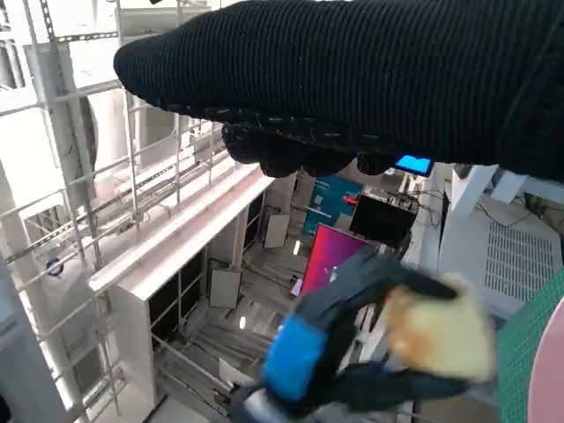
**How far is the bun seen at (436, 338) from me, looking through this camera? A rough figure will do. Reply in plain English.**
It's 20 centimeters away.

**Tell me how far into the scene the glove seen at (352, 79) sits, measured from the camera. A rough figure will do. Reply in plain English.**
It's roughly 10 centimeters from the lens.

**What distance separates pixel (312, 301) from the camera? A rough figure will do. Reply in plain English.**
Approximately 22 centimeters.

